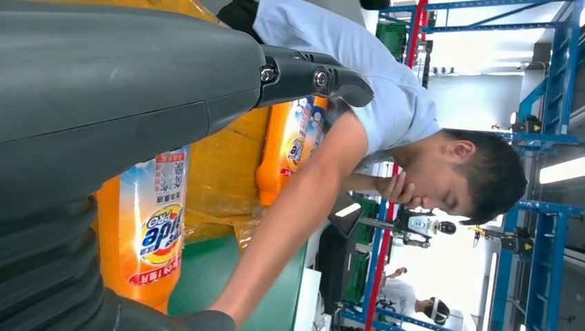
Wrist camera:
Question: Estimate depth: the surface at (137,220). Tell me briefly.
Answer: Depth: 0.280 meters.

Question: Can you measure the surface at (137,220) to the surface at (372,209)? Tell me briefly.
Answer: About 2.489 meters apart.

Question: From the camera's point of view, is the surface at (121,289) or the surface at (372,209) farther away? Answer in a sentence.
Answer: The more distant is the surface at (372,209).

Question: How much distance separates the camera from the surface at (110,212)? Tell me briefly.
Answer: Somewhere near 0.267 meters.

